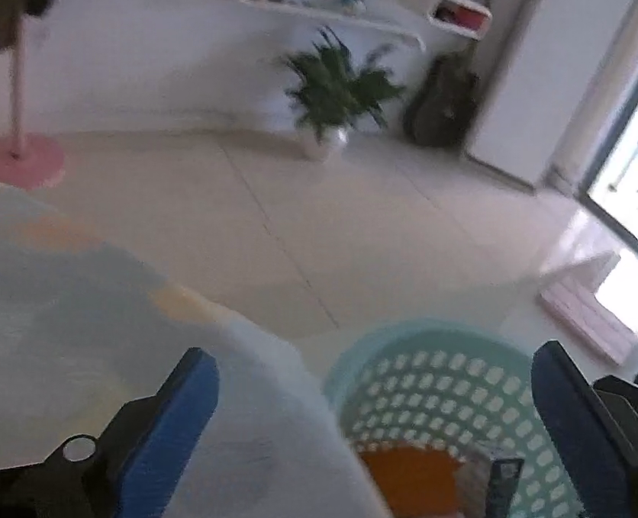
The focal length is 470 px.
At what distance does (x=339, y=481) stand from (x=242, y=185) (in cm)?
154.4

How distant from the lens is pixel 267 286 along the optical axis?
4.379 ft

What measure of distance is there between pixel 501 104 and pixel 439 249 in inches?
40.94

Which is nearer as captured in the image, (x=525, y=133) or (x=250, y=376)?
(x=250, y=376)

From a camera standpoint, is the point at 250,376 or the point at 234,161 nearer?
the point at 250,376

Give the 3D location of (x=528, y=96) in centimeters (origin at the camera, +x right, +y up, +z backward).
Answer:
(106.4, 83.2, -214.2)

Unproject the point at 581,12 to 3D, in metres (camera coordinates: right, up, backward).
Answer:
(1.252, 1.195, -1.792)

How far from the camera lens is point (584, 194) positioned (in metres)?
2.573

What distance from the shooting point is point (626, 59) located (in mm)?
1957

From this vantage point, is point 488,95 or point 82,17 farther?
point 488,95

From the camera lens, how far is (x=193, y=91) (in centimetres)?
174.4

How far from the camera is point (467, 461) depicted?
41.0 cm

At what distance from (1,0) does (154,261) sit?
86.7cm

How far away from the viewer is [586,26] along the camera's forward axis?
5.972ft

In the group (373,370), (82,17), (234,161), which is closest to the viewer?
(373,370)

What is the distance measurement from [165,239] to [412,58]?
1.485 m

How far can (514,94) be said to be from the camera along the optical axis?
2.168m

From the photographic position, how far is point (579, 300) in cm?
96.7

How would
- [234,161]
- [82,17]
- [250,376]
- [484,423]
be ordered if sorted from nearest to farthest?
1. [250,376]
2. [484,423]
3. [82,17]
4. [234,161]

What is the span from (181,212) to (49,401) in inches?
52.75

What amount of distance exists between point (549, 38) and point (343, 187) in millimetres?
1300

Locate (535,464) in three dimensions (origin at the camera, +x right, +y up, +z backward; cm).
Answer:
(20.8, -20.9, -40.1)

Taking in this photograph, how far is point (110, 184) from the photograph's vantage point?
1450 millimetres
